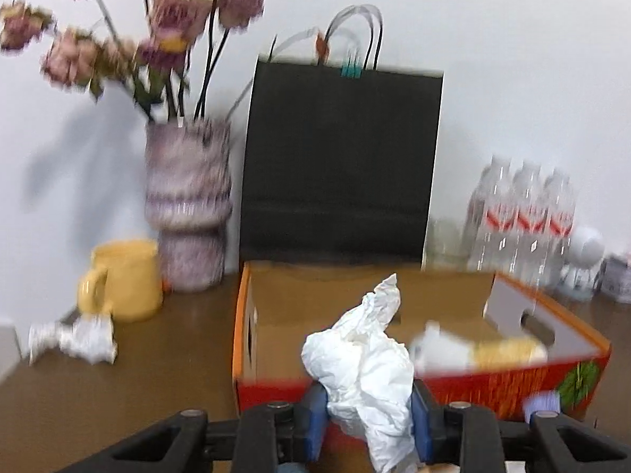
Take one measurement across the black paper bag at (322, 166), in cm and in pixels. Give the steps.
True size ≈ 24.8 cm
Opposite edges: (244, 160), (432, 175)
Size in pixels = √((432 − 244)² + (175 − 160)²) = 189 px
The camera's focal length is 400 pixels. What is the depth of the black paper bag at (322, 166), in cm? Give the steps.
Depth = focal length × true size ÷ size in pixels = 400 × 24.8 ÷ 189 = 52.5 cm
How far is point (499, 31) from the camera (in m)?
0.544
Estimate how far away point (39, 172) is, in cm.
51.7
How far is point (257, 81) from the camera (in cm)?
44.8
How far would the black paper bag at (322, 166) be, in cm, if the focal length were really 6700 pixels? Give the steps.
Depth = focal length × true size ÷ size in pixels = 6700 × 24.8 ÷ 189 = 879.2 cm
